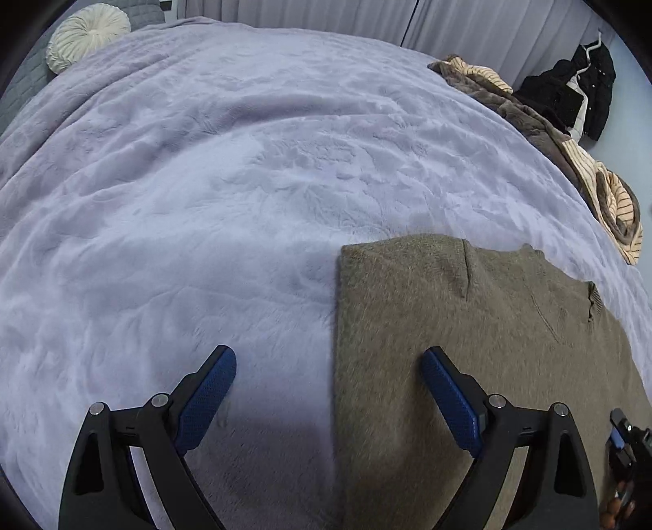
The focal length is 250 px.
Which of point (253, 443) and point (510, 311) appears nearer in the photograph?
point (253, 443)

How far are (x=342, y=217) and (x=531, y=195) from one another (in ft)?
0.893

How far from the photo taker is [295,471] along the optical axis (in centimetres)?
9.0

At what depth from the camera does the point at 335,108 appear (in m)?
0.213

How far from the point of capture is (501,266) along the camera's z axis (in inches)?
6.23

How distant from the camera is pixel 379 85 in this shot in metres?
0.310

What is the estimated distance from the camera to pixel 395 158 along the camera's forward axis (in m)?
0.192

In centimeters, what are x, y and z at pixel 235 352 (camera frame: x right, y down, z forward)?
(-4.5, 3.6, 11.2)

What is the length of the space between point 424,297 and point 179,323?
0.130 m

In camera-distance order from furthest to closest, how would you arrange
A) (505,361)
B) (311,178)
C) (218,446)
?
(311,178), (505,361), (218,446)

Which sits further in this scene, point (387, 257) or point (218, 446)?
point (387, 257)

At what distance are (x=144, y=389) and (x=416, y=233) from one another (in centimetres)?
18.7

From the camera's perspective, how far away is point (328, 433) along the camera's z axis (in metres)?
0.102

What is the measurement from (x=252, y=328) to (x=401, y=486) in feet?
0.354

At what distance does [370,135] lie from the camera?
199 millimetres

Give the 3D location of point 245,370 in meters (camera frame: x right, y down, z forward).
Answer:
(-0.039, 0.044, 0.109)

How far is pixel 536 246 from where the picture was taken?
0.185m
